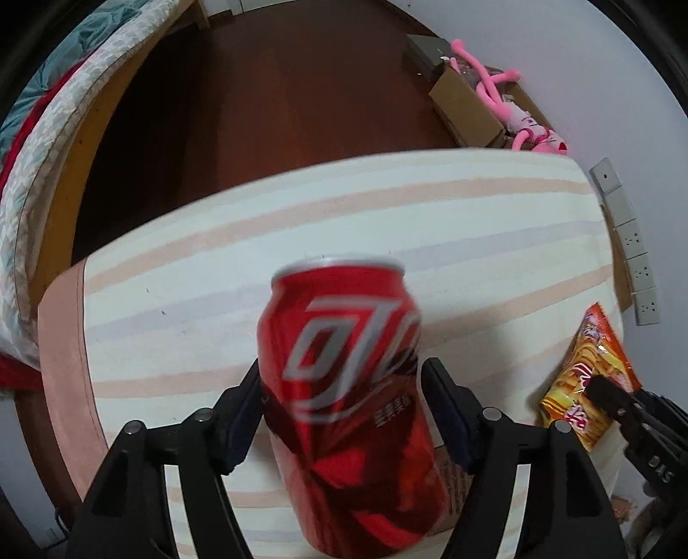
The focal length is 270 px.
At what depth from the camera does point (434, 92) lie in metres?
0.60

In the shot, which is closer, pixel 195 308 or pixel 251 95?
pixel 195 308

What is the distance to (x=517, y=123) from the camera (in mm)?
457

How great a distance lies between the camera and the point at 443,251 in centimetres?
16.4

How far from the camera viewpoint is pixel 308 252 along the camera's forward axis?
162 millimetres

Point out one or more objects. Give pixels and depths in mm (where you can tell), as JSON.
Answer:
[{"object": "red soda can", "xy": [348, 387]}, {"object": "striped table", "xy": [300, 214], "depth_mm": 167}, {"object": "bag", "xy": [585, 376]}]

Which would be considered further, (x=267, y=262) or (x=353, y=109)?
(x=353, y=109)

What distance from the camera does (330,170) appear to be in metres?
0.17

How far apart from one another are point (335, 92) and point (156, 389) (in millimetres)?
968

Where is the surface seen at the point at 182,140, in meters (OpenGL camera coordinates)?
(-0.579, 0.528, -0.685)

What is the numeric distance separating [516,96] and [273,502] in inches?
41.40

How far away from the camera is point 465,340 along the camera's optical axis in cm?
15.3

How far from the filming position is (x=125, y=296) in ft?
0.51

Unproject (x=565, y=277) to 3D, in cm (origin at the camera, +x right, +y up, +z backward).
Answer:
(18.0, 1.1, -16.2)

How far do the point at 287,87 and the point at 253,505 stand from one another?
3.580 ft

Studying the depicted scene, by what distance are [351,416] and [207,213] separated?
0.17 m

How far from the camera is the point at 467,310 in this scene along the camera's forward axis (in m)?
0.16
